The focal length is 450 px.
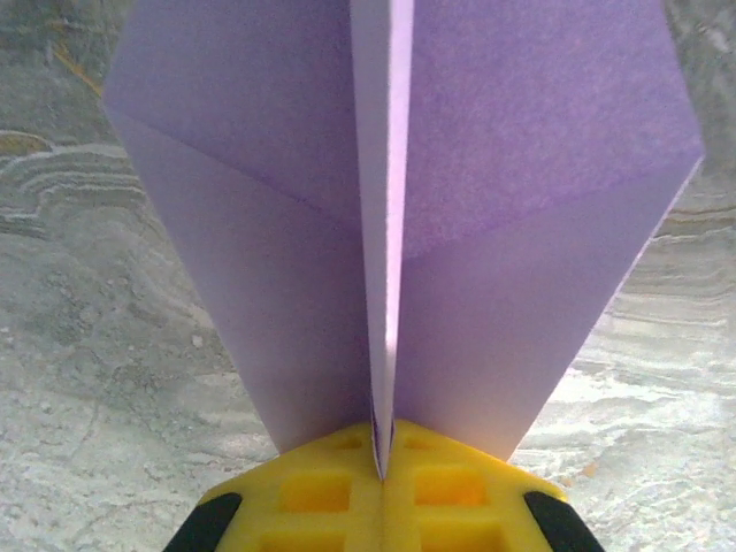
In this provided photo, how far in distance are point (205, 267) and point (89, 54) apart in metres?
0.050

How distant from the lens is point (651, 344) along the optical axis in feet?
0.419

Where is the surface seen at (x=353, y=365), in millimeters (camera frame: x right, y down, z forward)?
(-4, 18, 92)

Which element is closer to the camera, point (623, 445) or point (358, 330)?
point (358, 330)

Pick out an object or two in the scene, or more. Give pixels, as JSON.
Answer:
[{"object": "paper plane", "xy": [506, 229]}]

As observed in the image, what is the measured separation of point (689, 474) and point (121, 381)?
0.165m

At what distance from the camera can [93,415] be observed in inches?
4.19

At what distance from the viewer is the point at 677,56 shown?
0.372 feet

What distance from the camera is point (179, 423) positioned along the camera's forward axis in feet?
0.361

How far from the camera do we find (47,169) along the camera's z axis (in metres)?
0.096

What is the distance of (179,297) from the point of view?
0.343 ft

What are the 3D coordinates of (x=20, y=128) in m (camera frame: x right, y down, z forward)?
(-0.074, -0.031, 0.093)

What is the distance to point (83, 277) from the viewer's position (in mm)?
101

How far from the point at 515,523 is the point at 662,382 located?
0.101 metres

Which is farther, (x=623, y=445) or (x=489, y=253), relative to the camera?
(x=623, y=445)

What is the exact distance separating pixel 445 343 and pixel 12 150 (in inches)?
3.95

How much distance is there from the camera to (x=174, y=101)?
91 millimetres

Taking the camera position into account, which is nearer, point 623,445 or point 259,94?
point 259,94
